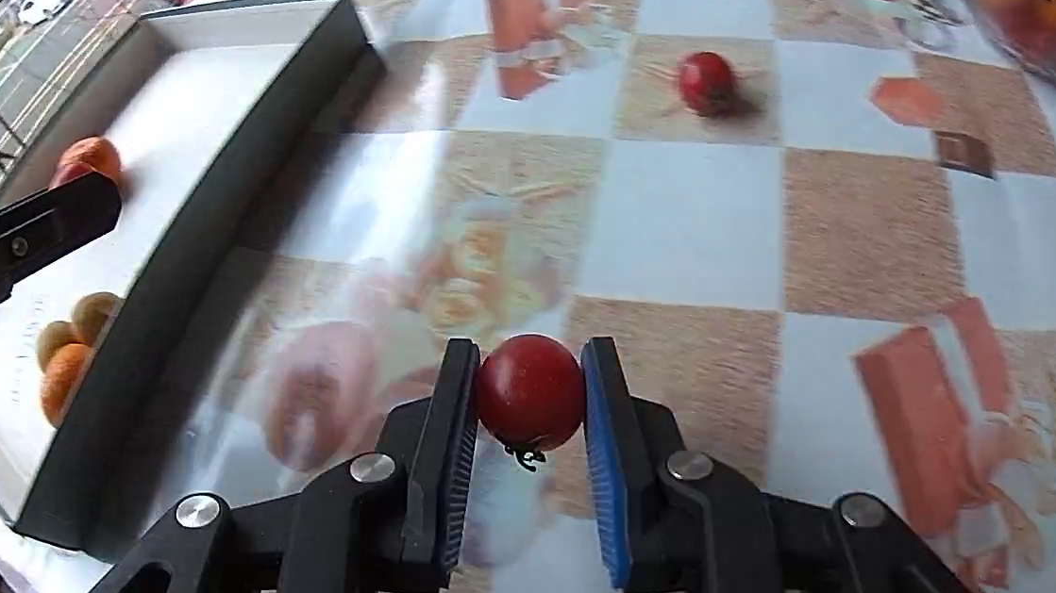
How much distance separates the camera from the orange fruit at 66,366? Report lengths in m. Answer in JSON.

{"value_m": 0.160}

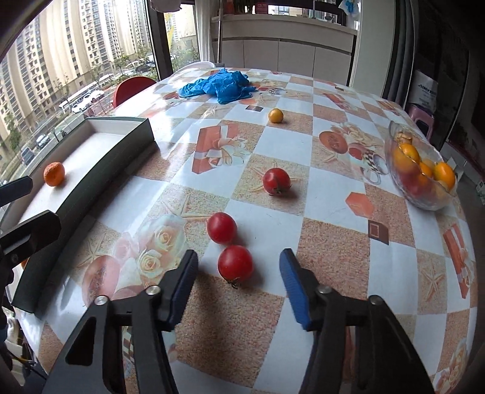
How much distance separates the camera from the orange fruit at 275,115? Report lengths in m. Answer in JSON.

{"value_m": 0.227}

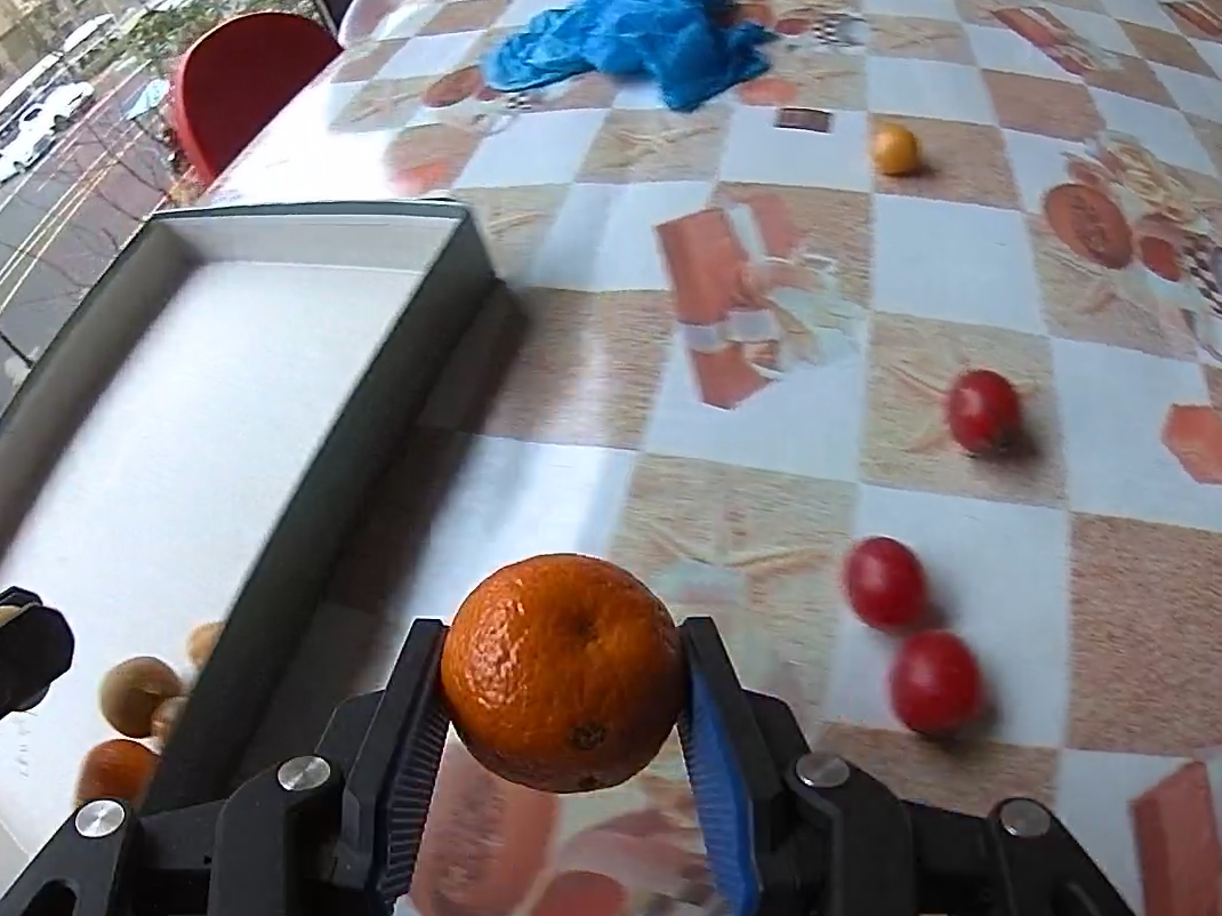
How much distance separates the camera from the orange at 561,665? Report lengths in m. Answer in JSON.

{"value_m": 0.098}

